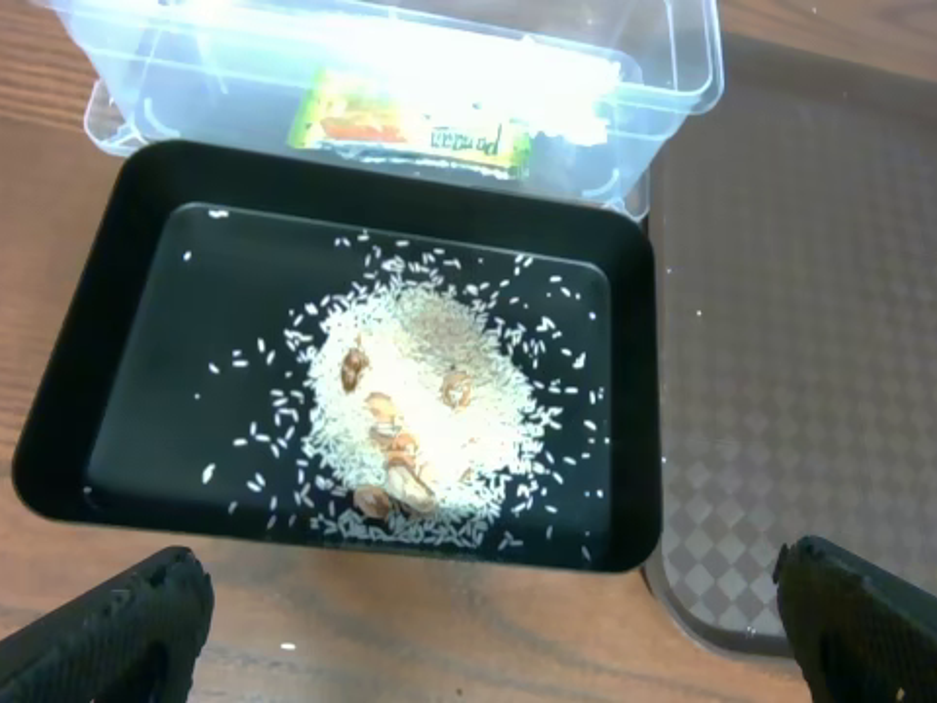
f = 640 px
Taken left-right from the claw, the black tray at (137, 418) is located 16.4 cm to the left.
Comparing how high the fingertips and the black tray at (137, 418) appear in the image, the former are lower.
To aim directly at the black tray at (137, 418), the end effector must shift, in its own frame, down.
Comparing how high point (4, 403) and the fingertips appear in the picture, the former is higher.
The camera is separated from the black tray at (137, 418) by 29.7 cm.
